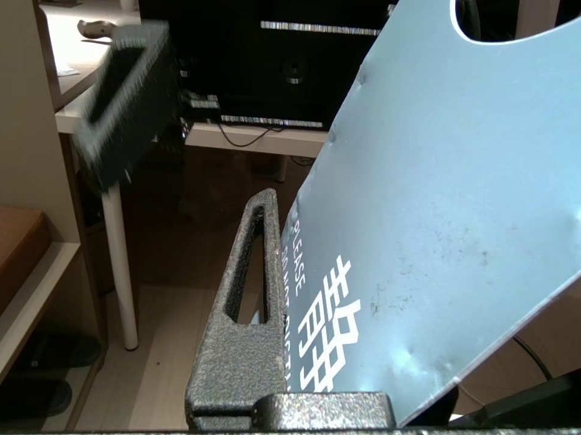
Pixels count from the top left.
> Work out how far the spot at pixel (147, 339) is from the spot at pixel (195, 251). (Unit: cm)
Best guess: 43.3 centimeters.
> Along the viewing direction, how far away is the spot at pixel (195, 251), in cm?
That's 150.8 centimeters.
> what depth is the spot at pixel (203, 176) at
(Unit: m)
1.524 meters.
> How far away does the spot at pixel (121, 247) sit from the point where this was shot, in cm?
Close to 89.9 centimeters.
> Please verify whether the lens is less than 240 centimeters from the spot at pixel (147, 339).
Yep
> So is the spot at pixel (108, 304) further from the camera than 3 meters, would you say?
Nope
